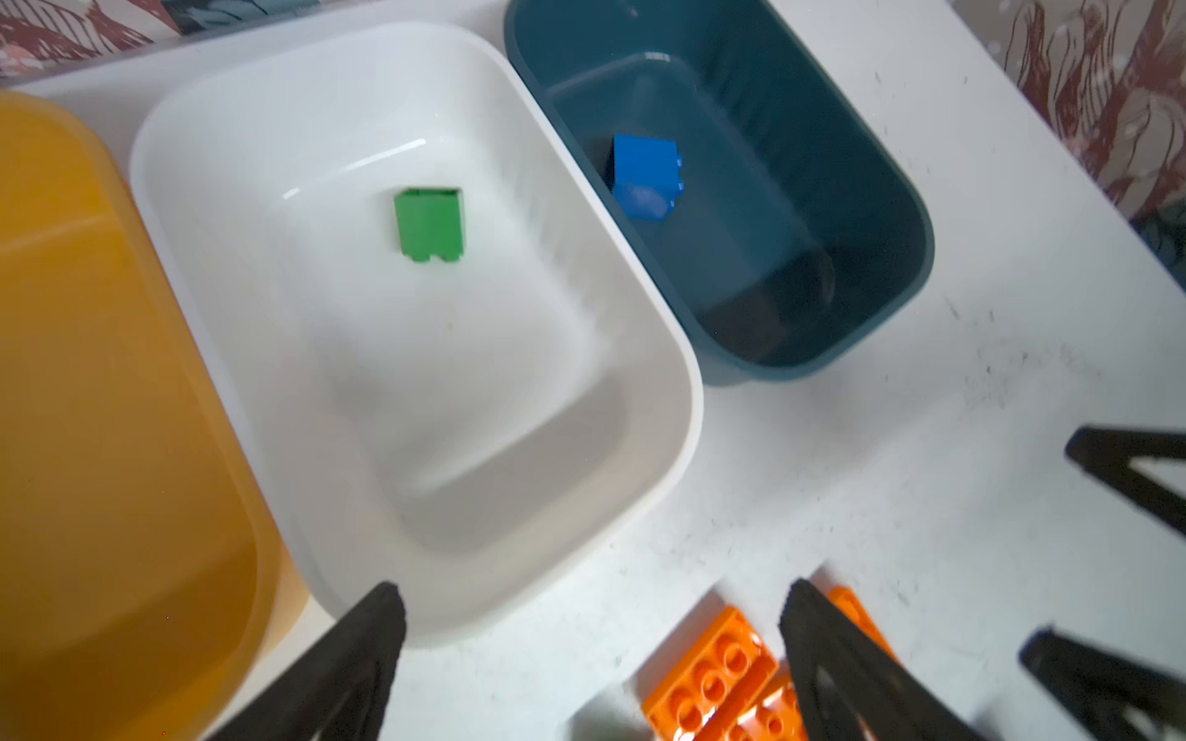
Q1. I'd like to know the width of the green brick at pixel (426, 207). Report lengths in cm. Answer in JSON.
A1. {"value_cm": 3.2}

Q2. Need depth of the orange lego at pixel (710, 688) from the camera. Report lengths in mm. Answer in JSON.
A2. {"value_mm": 203}

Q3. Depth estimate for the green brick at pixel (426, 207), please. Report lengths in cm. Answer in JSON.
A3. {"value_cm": 21.4}

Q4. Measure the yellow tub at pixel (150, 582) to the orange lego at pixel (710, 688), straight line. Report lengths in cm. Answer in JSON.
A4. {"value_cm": 25.5}

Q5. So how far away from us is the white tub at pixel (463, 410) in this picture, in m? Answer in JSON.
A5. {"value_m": 0.219}

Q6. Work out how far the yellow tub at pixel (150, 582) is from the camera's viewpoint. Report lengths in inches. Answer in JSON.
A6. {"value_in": 7.0}

